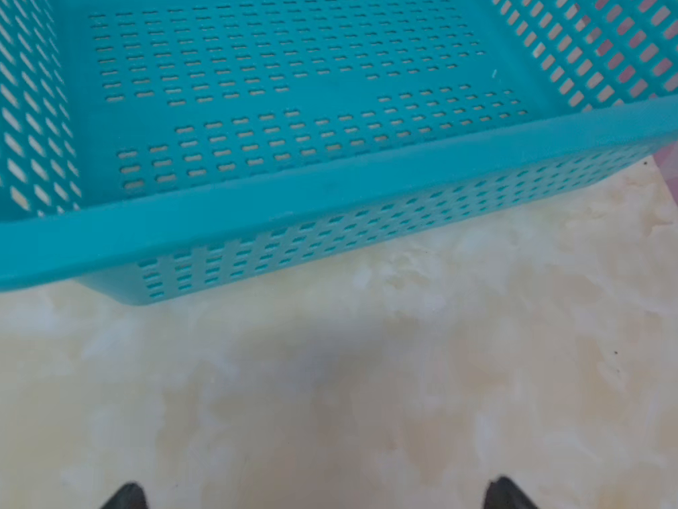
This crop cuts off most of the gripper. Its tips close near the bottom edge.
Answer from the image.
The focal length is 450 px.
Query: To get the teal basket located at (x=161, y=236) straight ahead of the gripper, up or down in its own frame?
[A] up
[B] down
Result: [A]
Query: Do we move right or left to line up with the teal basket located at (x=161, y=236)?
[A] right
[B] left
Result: [B]
